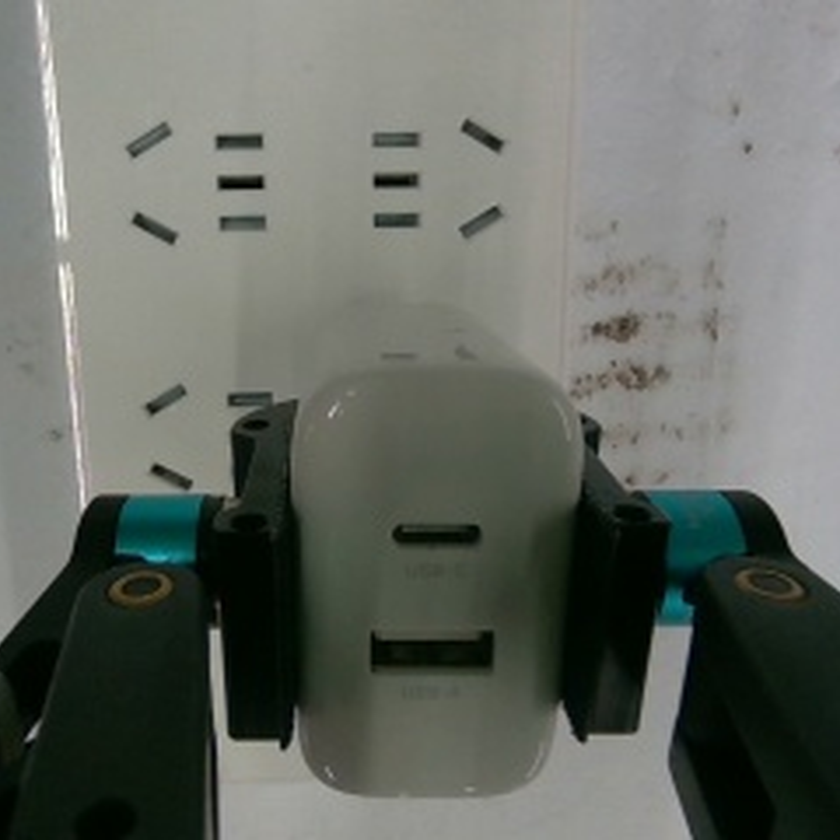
the white USB charger located at [428, 579] grasp width: 0.028 m
depth reading for the white power strip located at [313, 229]: 0.125 m
